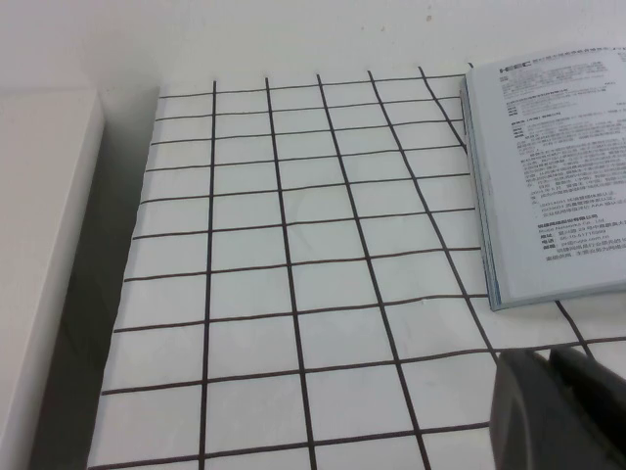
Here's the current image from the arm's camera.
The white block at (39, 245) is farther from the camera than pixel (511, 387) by 11.7 inches.
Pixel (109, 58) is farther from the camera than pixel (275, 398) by 10.3 inches.
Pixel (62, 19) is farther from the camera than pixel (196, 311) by 7.3 inches.
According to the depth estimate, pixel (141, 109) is 23.5 inches from the camera.
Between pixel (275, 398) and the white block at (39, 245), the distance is 8.1 inches.
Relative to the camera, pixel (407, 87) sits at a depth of 22.2 inches.
